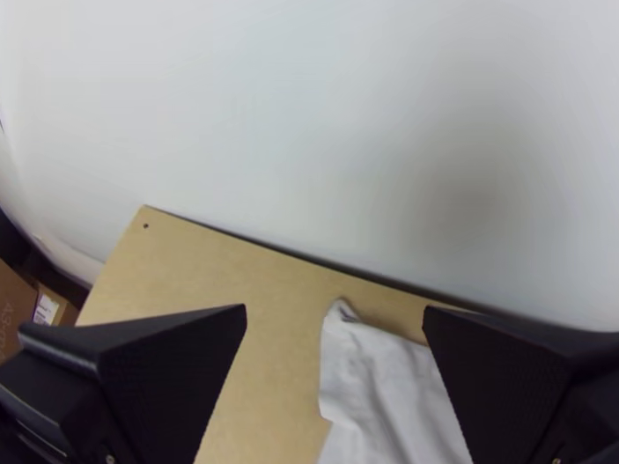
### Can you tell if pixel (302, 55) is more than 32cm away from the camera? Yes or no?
No

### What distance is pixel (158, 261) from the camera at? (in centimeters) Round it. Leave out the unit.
32

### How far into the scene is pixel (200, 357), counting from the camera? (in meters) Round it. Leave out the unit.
0.08

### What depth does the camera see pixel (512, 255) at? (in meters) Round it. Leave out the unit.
0.29

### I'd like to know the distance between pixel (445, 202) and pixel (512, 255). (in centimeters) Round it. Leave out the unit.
12

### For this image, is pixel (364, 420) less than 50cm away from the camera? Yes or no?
Yes

